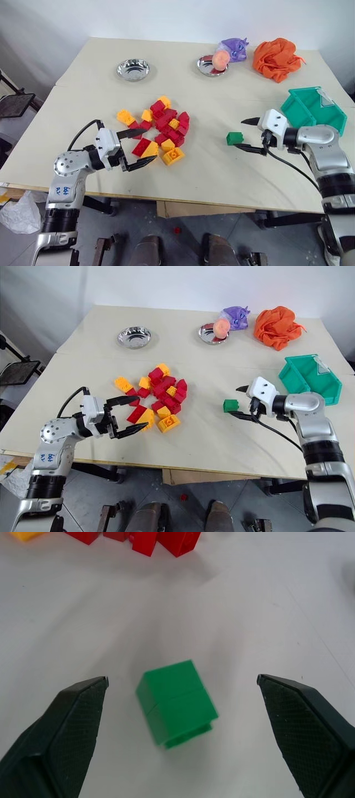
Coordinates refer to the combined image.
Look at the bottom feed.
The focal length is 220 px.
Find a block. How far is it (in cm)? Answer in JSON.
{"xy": [177, 703], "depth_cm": 12.1}
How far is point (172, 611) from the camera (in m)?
0.187
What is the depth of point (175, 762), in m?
0.132
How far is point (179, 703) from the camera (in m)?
0.121
